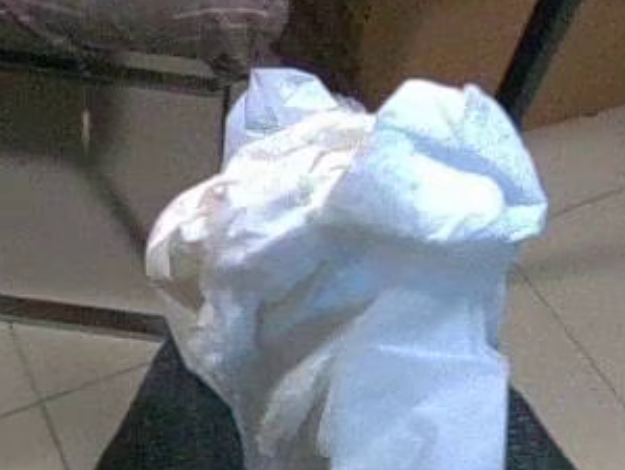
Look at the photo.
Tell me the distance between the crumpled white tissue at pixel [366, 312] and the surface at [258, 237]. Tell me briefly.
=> Just about 0.010 metres.
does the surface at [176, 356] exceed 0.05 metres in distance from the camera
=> Yes.
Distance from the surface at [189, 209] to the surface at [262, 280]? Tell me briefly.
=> It's about 0.010 metres.
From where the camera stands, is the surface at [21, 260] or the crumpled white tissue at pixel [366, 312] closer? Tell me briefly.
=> The nearer one is the crumpled white tissue at pixel [366, 312].
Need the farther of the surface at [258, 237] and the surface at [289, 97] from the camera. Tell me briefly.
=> It's the surface at [289, 97].
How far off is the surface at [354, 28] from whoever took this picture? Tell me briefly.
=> Its depth is about 0.921 metres.
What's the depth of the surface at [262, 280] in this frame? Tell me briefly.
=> Approximately 0.066 metres.
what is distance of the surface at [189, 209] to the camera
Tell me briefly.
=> Around 0.072 metres.
